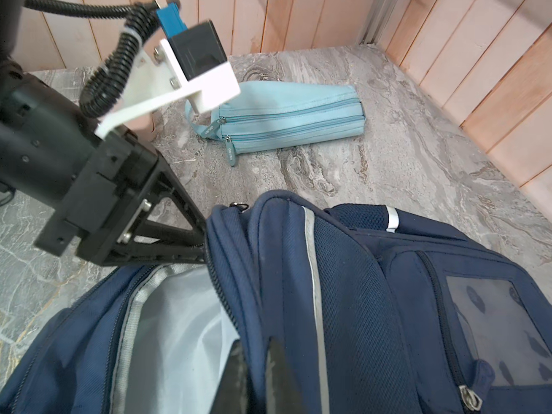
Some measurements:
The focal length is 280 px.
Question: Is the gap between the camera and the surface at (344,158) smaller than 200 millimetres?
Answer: No.

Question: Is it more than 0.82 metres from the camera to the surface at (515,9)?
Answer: No.

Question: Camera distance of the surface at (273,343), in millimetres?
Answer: 90 millimetres.

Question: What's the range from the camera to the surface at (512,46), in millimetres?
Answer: 460 millimetres.

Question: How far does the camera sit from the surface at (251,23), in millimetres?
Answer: 561 millimetres.

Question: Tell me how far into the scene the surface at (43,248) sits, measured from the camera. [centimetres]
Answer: 12.9 centimetres.

